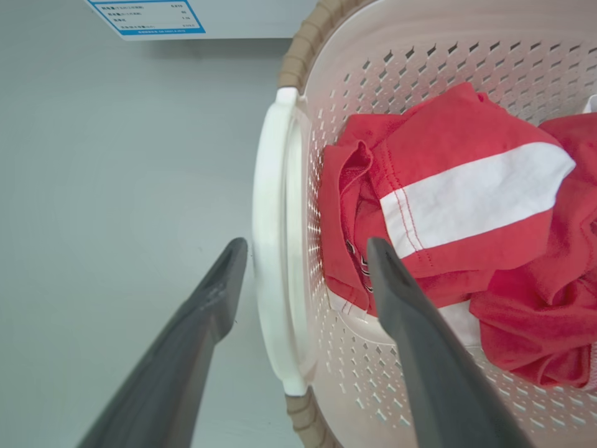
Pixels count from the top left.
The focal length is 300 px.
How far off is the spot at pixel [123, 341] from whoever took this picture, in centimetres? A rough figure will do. 28 centimetres
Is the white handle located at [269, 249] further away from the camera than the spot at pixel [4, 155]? No
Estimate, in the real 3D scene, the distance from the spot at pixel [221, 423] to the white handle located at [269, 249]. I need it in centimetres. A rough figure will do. 24 centimetres
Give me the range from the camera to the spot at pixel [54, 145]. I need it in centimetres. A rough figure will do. 29 centimetres
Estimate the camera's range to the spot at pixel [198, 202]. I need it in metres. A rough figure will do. 0.29 metres
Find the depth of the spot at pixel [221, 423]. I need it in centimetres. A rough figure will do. 26 centimetres
